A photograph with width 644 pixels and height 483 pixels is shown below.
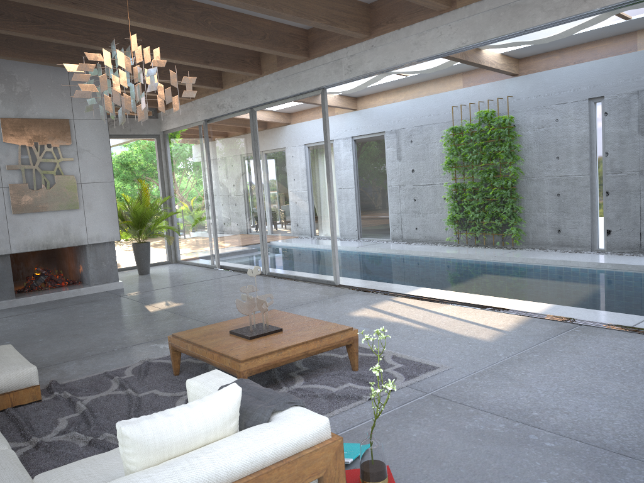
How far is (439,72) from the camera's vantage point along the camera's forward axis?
10817mm

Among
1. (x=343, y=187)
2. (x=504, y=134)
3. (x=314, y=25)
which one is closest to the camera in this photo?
(x=314, y=25)

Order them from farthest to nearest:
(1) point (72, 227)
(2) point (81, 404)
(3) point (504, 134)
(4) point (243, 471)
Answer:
(3) point (504, 134) → (1) point (72, 227) → (2) point (81, 404) → (4) point (243, 471)

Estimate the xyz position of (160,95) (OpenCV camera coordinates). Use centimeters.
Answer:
(-103, -94, 357)

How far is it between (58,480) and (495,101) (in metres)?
9.66

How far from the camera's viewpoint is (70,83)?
8386 millimetres

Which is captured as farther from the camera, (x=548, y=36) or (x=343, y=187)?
(x=343, y=187)

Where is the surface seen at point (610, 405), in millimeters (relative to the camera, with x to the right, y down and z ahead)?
(1751, 993, 3380)

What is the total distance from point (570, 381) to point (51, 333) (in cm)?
532

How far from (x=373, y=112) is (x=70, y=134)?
21.9ft

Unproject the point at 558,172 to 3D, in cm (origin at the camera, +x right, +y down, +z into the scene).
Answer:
(401, -117, 948)

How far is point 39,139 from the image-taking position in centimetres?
811

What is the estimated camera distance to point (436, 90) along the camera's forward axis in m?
11.3

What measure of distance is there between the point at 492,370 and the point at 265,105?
592 cm

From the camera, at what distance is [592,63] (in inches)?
348

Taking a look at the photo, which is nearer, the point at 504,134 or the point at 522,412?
the point at 522,412

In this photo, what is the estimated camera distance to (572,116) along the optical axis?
30.1ft

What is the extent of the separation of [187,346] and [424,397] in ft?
5.84

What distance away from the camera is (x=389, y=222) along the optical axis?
41.7 feet

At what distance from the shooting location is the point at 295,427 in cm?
221

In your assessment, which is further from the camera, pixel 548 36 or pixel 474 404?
pixel 548 36

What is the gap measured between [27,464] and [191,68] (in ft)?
23.3

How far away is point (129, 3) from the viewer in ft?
19.5
